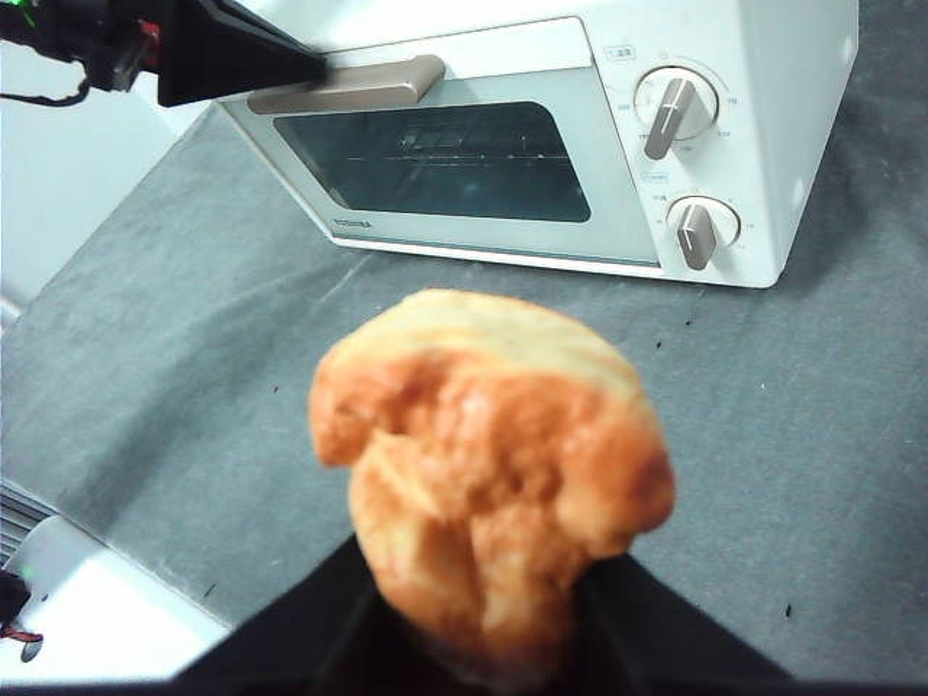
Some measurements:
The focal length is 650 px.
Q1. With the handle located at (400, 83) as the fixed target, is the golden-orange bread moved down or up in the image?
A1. up

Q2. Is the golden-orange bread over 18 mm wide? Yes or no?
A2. yes

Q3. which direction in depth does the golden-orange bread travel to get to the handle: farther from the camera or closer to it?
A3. farther

